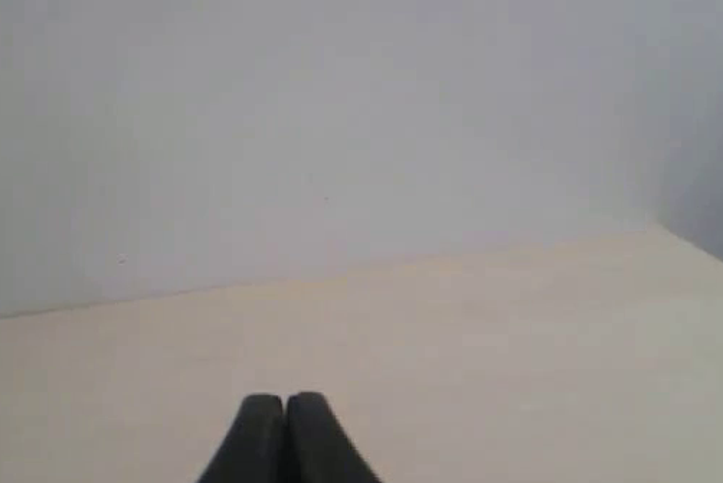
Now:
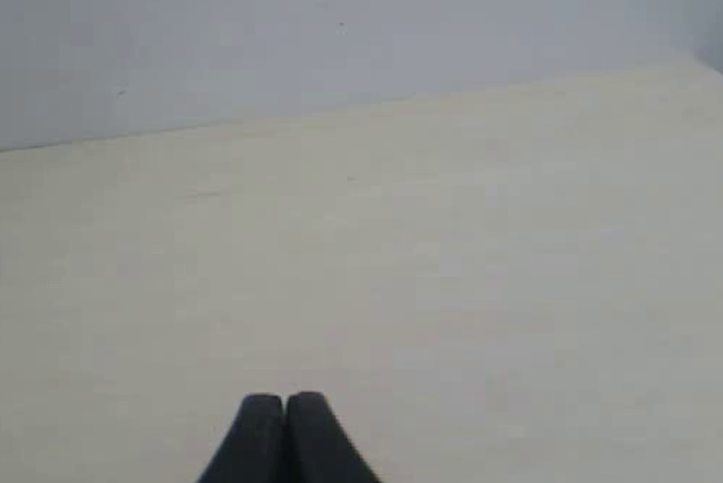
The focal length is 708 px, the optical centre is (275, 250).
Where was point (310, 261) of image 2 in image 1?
hidden
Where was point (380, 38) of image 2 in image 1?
[367, 208]
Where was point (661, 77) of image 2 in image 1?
[632, 243]
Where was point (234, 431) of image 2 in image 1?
on the gripper
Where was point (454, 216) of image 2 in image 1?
[444, 382]
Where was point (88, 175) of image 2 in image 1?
[89, 338]
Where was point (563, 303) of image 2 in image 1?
[555, 474]
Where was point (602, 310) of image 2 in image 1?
[593, 482]
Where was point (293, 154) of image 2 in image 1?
[287, 317]
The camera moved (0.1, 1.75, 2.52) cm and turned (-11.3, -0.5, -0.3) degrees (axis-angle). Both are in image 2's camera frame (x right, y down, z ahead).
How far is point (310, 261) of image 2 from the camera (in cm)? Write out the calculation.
Match in image 1: hidden, so can't triangulate
Estimated depth ≈ 47.7 cm
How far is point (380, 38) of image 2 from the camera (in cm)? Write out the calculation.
Match in image 1: (367, 208)
Lens distortion: small
With the camera's turn undone = (367, 208) rotated by (11.3, 0.5, 0.3) degrees = (377, 65)
Parallax in y = 65 - 38 = 27 px
Pixels from centre = 65 - 250 = -185 px
Depth = (focal length × move down - pixels from centre × move ahead) / parallax = (708 × 1.75 - (-185) × 2.52) / 27 = (1239 - (-466.2)) / 27 = 1705.2 / 27 = 63.2 cm
